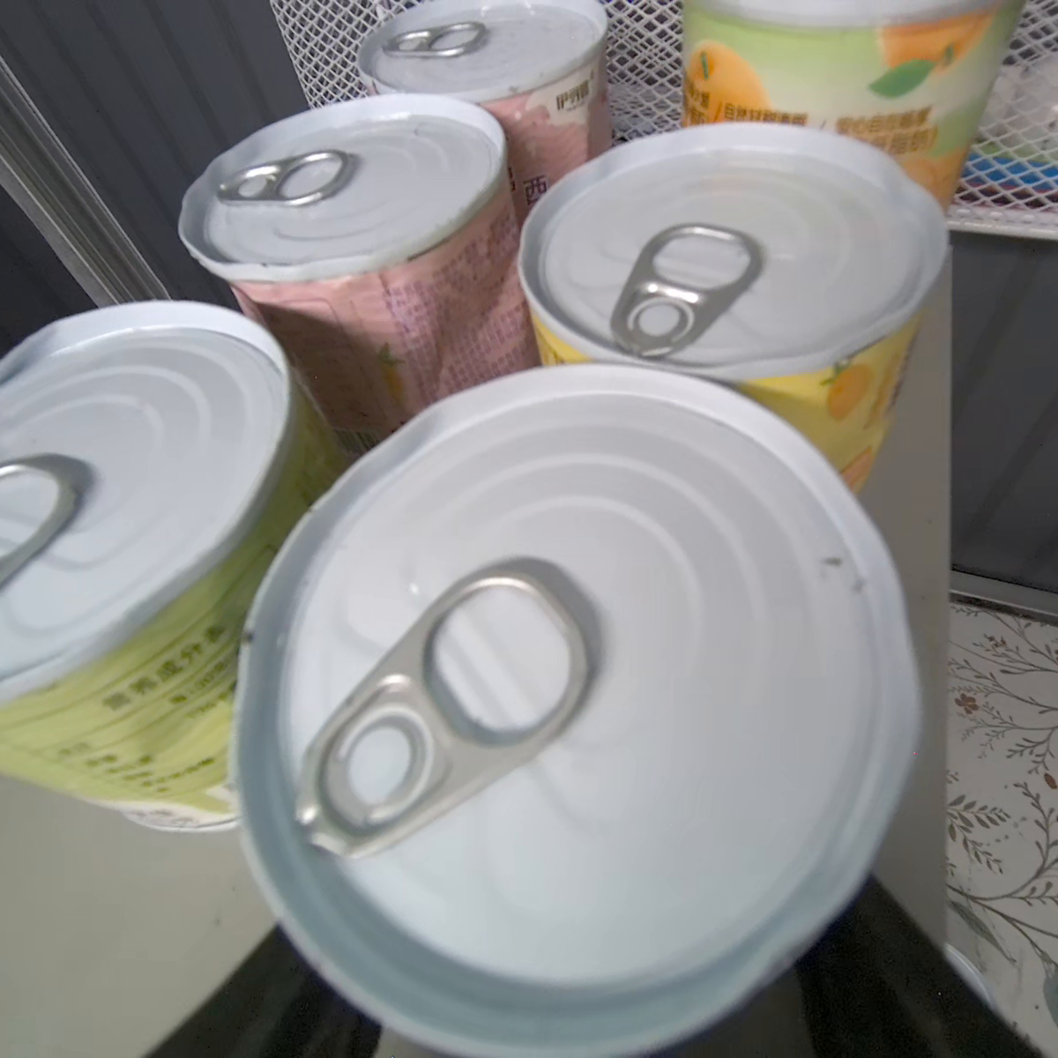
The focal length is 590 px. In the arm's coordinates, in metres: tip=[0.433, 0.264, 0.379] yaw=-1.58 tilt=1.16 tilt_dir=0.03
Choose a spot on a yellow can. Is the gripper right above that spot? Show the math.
Yellow can: at (737, 255)
Where the gripper would land: (591, 854)
Gap right in the picture ≈ 0.030 m
Gap up in the picture ≈ 0.077 m
Picture right, in the arm's axes = (cos(yaw), sin(yaw)) = (cos(-1.58), sin(-1.58)) = (-0.009, -1.000)
Picture up, in the arm's axes = (-sin(yaw), cos(yaw)) = (1.000, -0.009)
Move = gap right * picture right + gap up * picture up = 0.030 * (-0.009, -1.000) + 0.077 * (1.000, -0.009) = (0.077, -0.031) m
Goal = tip + move = (0.433, 0.264) + (0.077, -0.031) = (0.510, 0.233) m
Distance to move = sqrt(0.077^2 + (-0.031)^2) = 0.083 m
Lined up (within 0.02 m)? 0.083 >= 0.02, so no
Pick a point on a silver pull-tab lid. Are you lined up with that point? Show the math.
Silver pull-tab lid: at (461, 755)
Where the gripper would land: (591, 854)
Gap right in the picture ≈ -0.009 m
Gap up in the picture ≈ -0.001 m
Picture right, in the arm's axes = (cos(yaw), sin(yaw)) = (cos(-1.58), sin(-1.58)) = (-0.009, -1.000)
Picture up, in the arm's axes = (-sin(yaw), cos(yaw)) = (1.000, -0.009)
Move = gap right * picture right + gap up * picture up = -0.009 * (-0.009, -1.000) + (-0.001) * (1.000, -0.009) = (-0.001, 0.009) m
Goal = tip + move = (0.433, 0.264) + (-0.001, 0.009) = (0.432, 0.273) m
Distance to move = sqrt((-0.001)^2 + 0.009^2) = 0.009 m
Lined up (within 0.02 m)? 0.009 < 0.02, so yes
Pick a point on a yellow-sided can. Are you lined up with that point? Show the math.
Yellow-sided can: at (32, 541)
Where the gripper would land: (591, 854)
Gap right in the picture ≈ -0.074 m
Gap up in the picture ≈ 0.029 m
Picture right, in the arm's axes = (cos(yaw), sin(yaw)) = (cos(-1.58), sin(-1.58)) = (-0.009, -1.000)
Picture up, in the arm's axes = (-sin(yaw), cos(yaw)) = (1.000, -0.009)
Move = gap right * picture right + gap up * picture up = -0.074 * (-0.009, -1.000) + 0.029 * (1.000, -0.009) = (0.030, 0.074) m
Goal = tip + move = (0.433, 0.264) + (0.030, 0.074) = (0.463, 0.338) m
Distance to move = sqrt(0.030^2 + 0.074^2) = 0.080 m
Lined up (within 0.02 m)? 0.080 >= 0.02, so no
